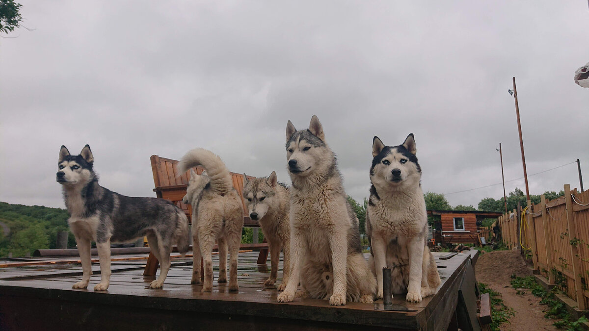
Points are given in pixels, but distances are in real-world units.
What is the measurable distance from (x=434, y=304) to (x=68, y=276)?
4.73 meters

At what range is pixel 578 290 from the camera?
6.87m

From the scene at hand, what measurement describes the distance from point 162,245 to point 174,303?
100cm

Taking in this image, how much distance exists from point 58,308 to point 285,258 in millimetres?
2276

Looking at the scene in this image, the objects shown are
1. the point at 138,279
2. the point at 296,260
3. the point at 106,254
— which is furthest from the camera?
the point at 138,279

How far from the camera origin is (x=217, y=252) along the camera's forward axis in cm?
1088

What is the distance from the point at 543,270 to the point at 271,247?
11.3 metres

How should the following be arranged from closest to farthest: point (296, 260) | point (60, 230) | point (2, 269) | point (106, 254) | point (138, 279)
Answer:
1. point (296, 260)
2. point (106, 254)
3. point (138, 279)
4. point (2, 269)
5. point (60, 230)

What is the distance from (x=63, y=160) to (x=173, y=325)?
188 centimetres

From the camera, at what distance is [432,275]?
10.2ft

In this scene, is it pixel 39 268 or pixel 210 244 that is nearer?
pixel 210 244

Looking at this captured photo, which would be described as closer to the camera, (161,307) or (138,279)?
(161,307)

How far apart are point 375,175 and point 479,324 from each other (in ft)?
15.9

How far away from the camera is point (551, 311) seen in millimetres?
8031

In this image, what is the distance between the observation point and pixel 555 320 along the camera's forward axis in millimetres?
7660

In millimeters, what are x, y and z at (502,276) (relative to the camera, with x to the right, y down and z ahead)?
(8228, 4410, 14156)

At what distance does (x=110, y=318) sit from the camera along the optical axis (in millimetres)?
3225

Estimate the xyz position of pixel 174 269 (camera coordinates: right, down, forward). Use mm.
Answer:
(-1956, 1696, 5828)

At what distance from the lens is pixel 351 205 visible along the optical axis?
10.3ft

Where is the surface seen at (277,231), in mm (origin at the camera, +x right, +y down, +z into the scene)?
(-180, 678, 3688)

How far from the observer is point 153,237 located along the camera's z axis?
3.91m

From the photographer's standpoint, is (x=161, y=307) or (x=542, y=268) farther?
(x=542, y=268)

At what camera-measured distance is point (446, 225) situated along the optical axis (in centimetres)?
3456
